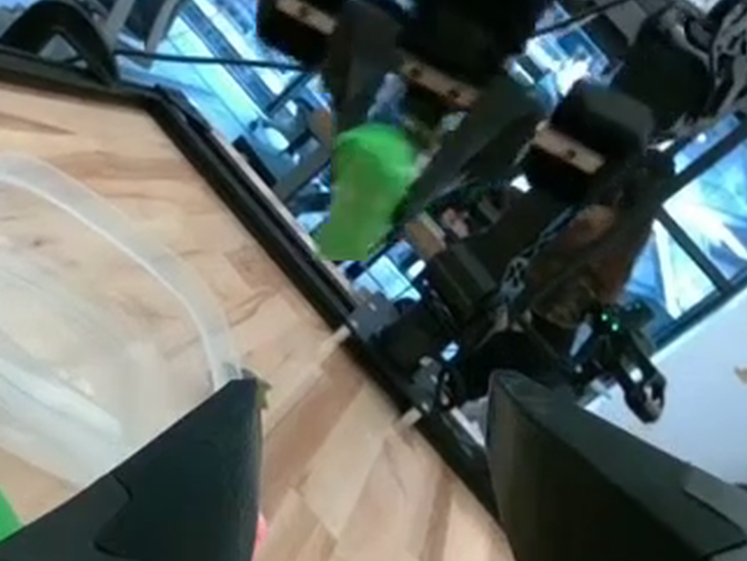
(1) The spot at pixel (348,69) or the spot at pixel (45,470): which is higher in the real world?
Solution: The spot at pixel (348,69).
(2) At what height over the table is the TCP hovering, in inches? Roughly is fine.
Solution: 7in.
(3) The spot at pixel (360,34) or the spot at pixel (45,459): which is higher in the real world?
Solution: The spot at pixel (360,34).
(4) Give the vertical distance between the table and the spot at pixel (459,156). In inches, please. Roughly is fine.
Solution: 8in.
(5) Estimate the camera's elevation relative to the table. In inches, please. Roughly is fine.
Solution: 9in.
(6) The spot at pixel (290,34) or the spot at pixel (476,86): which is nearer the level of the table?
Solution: The spot at pixel (290,34).
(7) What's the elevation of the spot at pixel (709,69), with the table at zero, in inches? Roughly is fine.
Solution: 15in.
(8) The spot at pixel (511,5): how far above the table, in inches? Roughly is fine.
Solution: 11in.
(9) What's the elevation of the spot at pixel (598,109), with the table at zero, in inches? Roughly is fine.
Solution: 11in.
